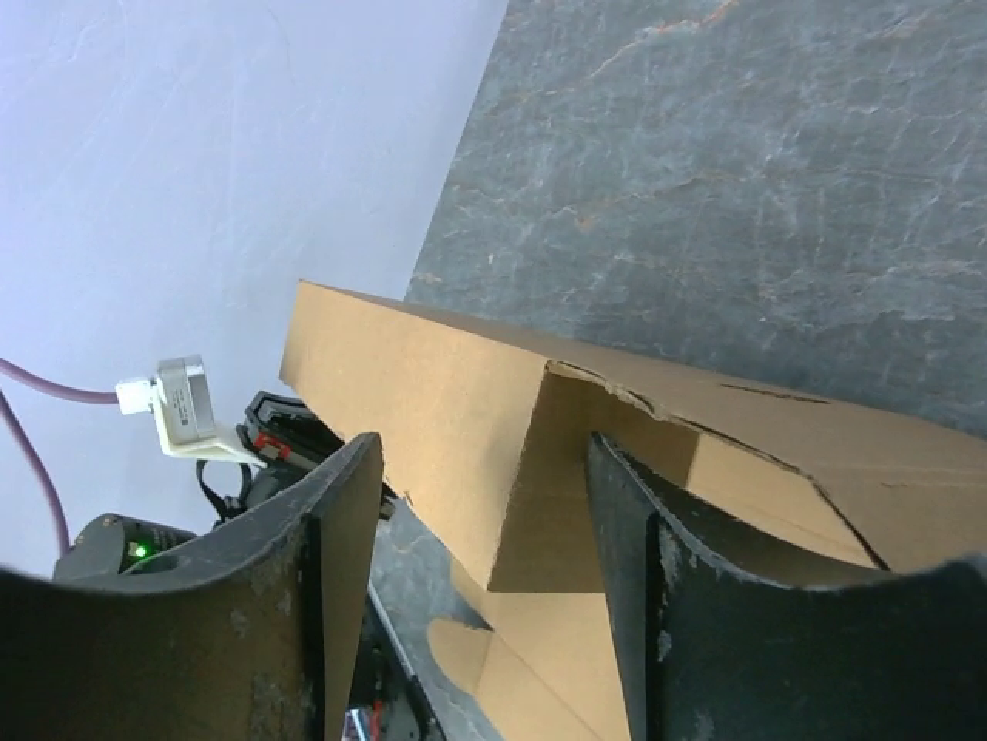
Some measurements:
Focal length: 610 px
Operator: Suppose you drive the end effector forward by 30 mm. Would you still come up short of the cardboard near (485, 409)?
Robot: No
